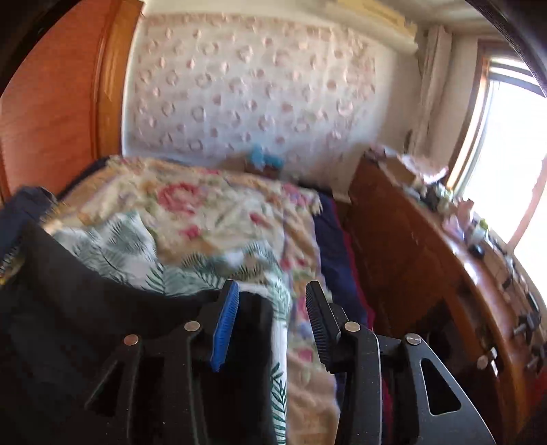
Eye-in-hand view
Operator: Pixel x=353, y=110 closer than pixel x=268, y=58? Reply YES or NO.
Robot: NO
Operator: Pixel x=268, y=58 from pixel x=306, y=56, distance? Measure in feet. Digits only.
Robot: 1.1
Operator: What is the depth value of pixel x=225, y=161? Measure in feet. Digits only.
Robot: 6.4
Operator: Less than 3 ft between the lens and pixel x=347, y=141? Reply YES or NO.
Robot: NO
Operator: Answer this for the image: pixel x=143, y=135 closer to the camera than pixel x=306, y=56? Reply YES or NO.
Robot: NO
